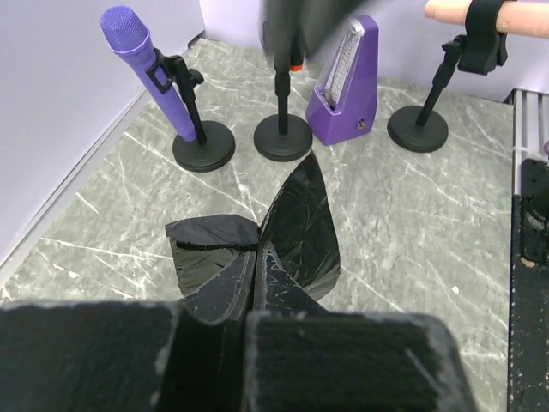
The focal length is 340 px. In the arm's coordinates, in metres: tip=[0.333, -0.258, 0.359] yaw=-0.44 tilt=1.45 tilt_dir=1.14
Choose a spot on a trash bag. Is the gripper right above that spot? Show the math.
Trash bag: at (207, 244)
Going straight down, the gripper lands at: (281, 363)
Offset right in the image ≈ -0.022 m
Offset up in the image ≈ -0.003 m
Image right, in the arm's axes = (cos(yaw), sin(yaw)) = (cos(-0.44), sin(-0.44)) = (0.905, -0.426)
Image up, in the arm's axes = (-sin(yaw), cos(yaw)) = (0.426, 0.905)
Move = offset right × image right + offset up × image up = -0.022 × (0.905, -0.426) + (-0.003) × (0.426, 0.905) = (-0.021, 0.007) m
Goal = tip + move = (0.333, -0.258) + (-0.021, 0.007) = (0.312, -0.251) m
Length of the move = √((-0.021)² + 0.007²) = 0.022 m
Lined up (within 0.02 m)? 0.022 ≥ 0.02, so no
